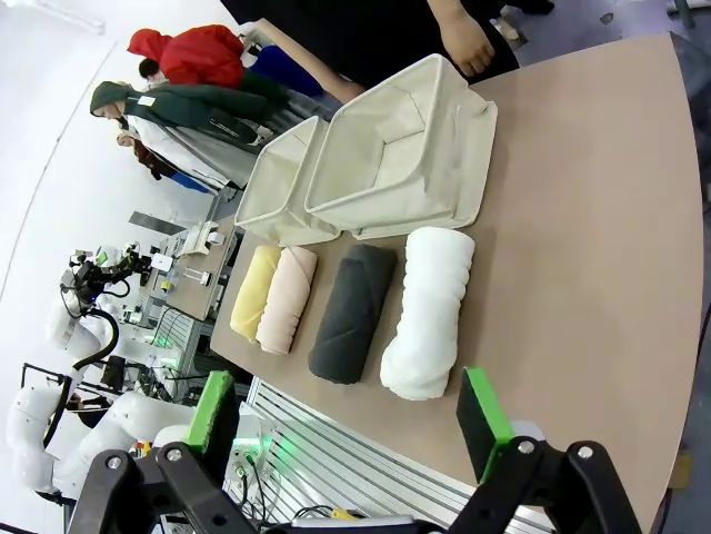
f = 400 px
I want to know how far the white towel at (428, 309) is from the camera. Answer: approx. 18.0 in
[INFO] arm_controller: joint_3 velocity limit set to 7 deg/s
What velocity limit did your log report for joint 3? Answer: The log reported a velocity limit of 7 deg/s for joint 3.
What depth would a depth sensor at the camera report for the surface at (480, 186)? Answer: approx. 21.0 in
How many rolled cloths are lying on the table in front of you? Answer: Four rolled cloths.
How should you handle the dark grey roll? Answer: Grip it gently around its middle and lift it slowly so it doesn't unroll.
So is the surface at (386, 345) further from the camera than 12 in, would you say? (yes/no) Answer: yes
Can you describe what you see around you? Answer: I see a brown table holding rolled-up cloths in different colours beside cream fabric bins. My gripper's green-tipped fingers are at the edge of the view. In the background there are people standing and white robot arms near another table.
